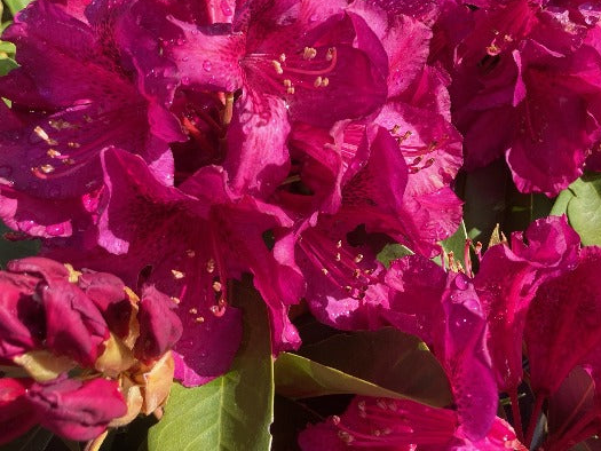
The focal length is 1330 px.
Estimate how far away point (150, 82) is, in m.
0.424
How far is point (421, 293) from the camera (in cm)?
44.4
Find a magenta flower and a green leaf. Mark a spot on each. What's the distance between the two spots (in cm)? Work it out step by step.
Magenta flower: at (192, 256), depth ~ 45.6 cm
Green leaf: at (364, 369), depth ~ 46.3 cm
Offset in the image plane ~ 7.1 cm
Depth offset = 46.3 - 45.6 = 0.7 cm
Straight-line distance = sqrt(offset in the image plane**2 + depth offset**2) = sqrt(7.1**2 + 0.7**2) = 7.1 cm
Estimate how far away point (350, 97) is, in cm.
44.2
